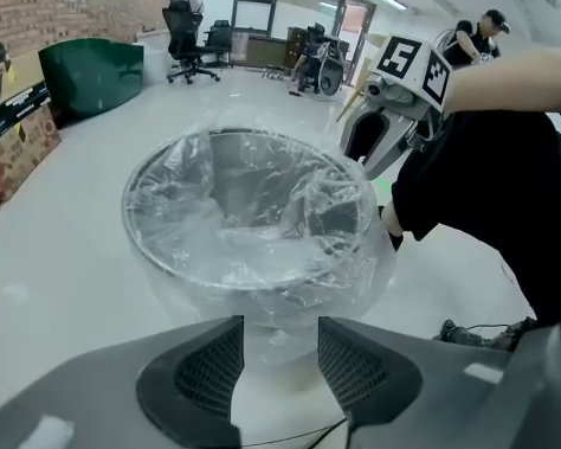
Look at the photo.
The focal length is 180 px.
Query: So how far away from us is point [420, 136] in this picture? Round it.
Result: 20 centimeters
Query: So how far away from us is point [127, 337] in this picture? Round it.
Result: 27 centimeters
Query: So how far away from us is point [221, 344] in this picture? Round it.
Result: 7 centimeters
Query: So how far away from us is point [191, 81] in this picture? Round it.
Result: 173 centimeters
